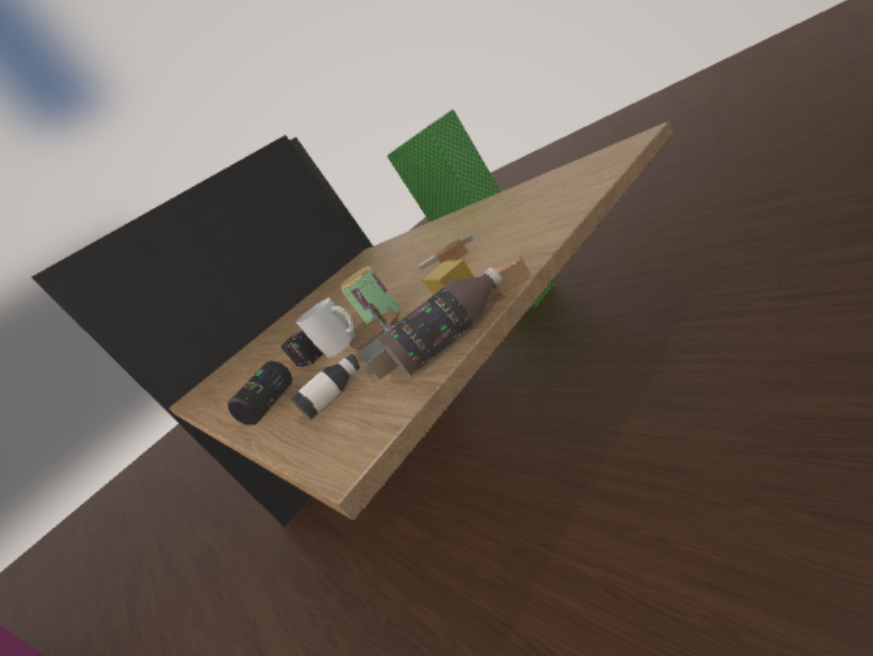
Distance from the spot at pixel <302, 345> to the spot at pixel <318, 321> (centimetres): 9.4
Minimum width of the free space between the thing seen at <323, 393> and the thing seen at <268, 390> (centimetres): 15.3
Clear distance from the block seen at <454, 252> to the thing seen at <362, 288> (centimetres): 14.6
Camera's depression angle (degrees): 19
